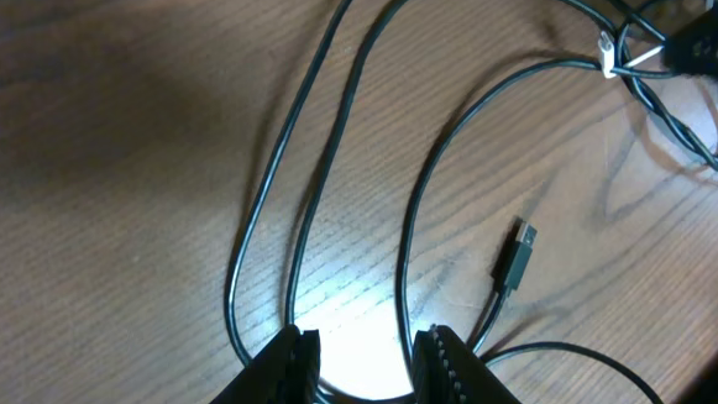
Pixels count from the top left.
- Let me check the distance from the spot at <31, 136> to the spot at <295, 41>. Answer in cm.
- Somewhere around 12.4 centimeters.
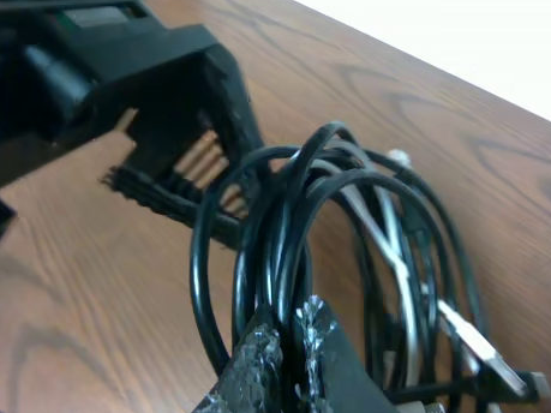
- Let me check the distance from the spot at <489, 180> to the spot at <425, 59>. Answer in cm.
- Somewhere around 22.6 centimeters.
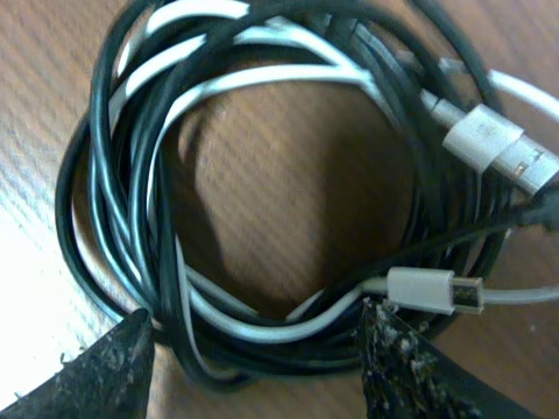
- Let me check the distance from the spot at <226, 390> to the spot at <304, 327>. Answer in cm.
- Somewhere around 3.0 centimeters.
